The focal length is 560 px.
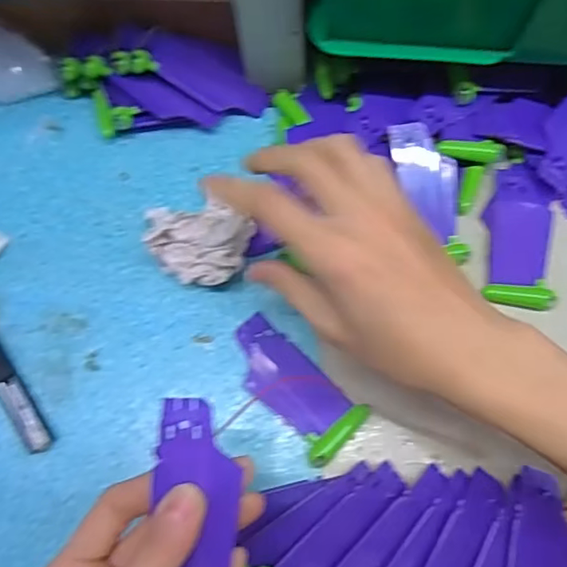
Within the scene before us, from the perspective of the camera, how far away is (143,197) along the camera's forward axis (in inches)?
14.93

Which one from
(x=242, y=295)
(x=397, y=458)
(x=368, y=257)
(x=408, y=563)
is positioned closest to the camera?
(x=368, y=257)

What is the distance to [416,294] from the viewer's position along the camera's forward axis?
0.767 feet

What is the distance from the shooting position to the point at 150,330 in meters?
0.349

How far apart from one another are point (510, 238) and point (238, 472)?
0.224 metres

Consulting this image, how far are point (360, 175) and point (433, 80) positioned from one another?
14.2 cm

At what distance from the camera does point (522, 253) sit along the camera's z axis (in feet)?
1.127

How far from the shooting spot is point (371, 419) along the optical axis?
32.4 centimetres

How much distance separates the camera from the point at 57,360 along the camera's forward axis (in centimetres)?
34.6

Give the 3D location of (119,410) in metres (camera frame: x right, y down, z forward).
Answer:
(-0.094, 0.073, 0.333)

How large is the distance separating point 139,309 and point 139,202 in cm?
7.5

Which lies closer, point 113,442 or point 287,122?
point 113,442

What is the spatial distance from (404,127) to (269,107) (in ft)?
0.328

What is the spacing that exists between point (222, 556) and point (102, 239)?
0.218m

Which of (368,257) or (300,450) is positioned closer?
(368,257)

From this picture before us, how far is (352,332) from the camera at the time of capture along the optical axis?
248mm

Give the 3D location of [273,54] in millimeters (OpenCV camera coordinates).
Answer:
(-6, -148, 360)

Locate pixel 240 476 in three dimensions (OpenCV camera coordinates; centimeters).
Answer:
(-1.7, 8.1, 23.9)

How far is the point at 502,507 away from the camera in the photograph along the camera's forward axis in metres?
0.290

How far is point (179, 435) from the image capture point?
242 millimetres

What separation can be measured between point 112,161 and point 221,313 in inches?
5.34

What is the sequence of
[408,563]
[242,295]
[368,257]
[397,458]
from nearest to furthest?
[368,257] < [408,563] < [397,458] < [242,295]

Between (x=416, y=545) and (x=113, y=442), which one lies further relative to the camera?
(x=113, y=442)
